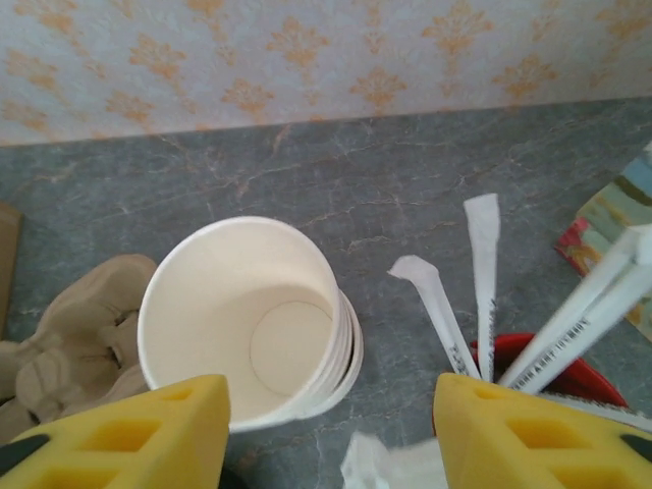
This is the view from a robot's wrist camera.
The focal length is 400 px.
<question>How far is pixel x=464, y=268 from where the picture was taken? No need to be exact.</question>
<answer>36 centimetres</answer>
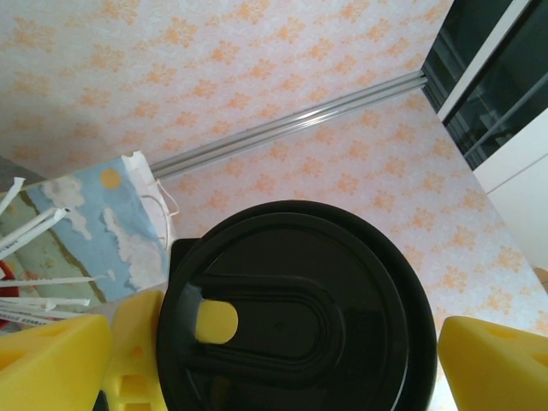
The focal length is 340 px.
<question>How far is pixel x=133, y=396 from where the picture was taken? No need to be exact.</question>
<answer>11 centimetres</answer>
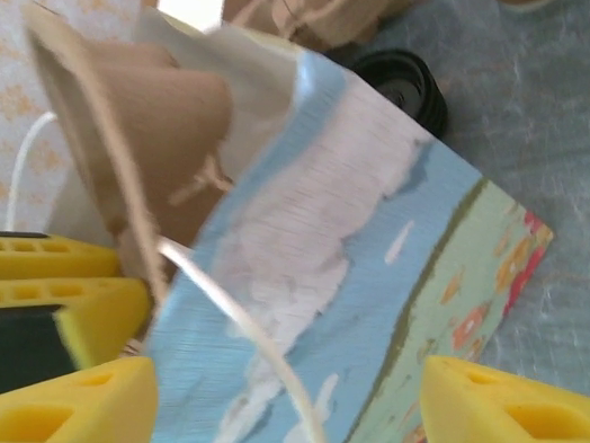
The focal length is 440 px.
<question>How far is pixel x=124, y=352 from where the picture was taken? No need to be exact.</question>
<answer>16 centimetres</answer>
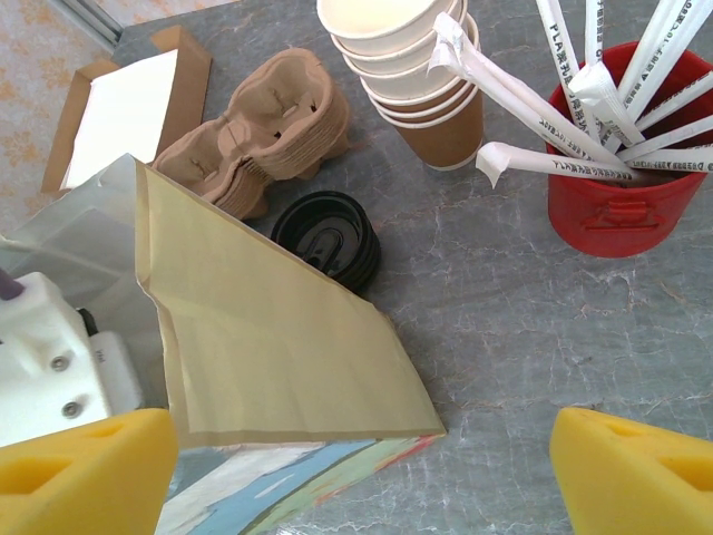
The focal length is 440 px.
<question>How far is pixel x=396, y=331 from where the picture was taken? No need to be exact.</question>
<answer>37 centimetres</answer>
